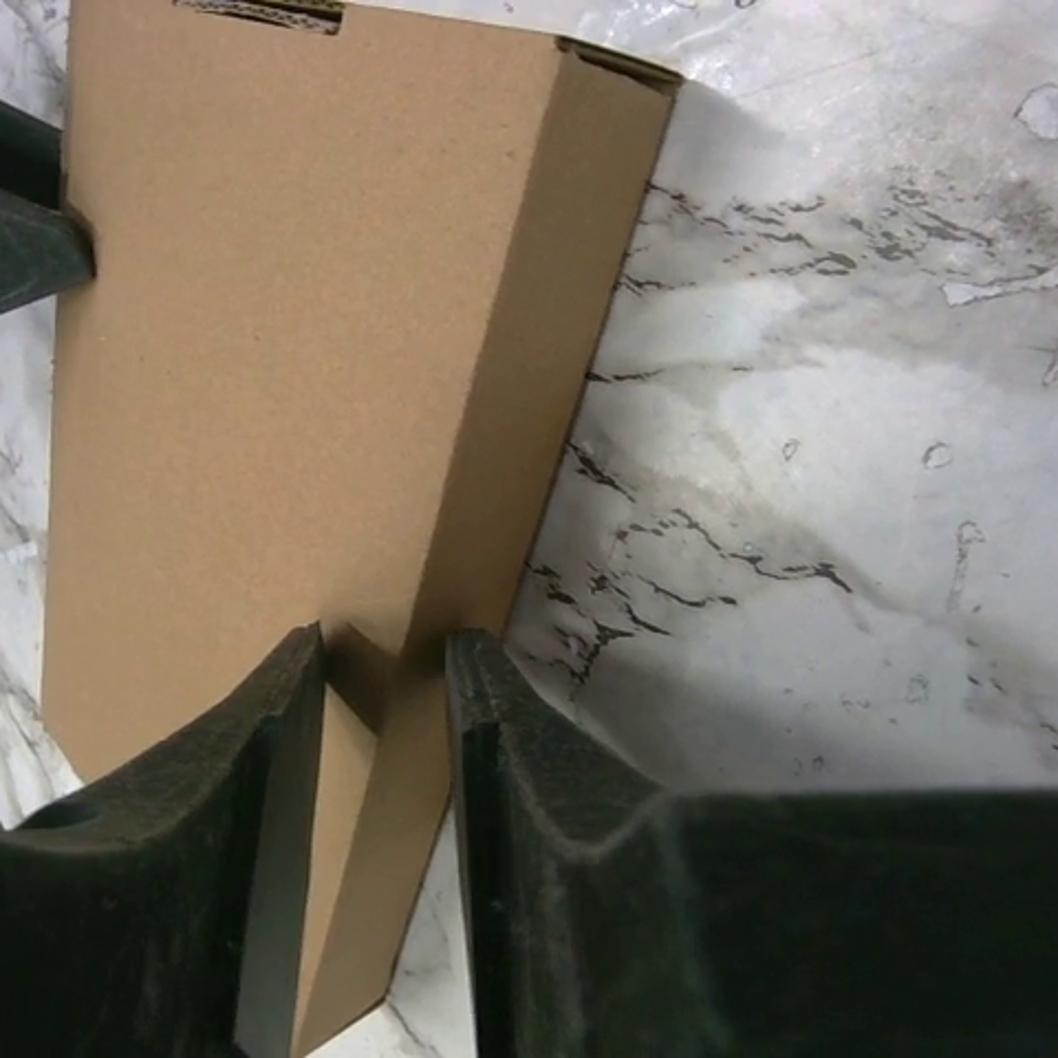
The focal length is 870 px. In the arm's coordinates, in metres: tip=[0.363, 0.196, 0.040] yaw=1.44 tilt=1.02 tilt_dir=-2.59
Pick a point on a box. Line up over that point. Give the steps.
Box: pixel (362, 214)
Spot straight below the gripper: (387, 639)
Gap right in the picture ≈ 0.005 m (measured in the arm's xy plane; from this camera angle, the point appears left of the landing spot)
Gap up in the picture ≈ 0.068 m
Picture right, in the arm's axes = (cos(yaw), sin(yaw)) = (cos(1.44), sin(1.44)) = (0.130, 0.991)
Picture up, in the arm's axes = (-sin(yaw), cos(yaw)) = (-0.991, 0.130)
Move = gap right × picture right + gap up × picture up = 0.005 × (0.130, 0.991) + 0.068 × (-0.991, 0.130) = (-0.067, 0.014) m
Goal = tip + move = (0.363, 0.196) + (-0.067, 0.014) = (0.296, 0.210) m
Distance to move = √((-0.067)² + 0.014²) = 0.068 m
Lined up already (within 0.02 m)? 0.068 ≥ 0.02, so no
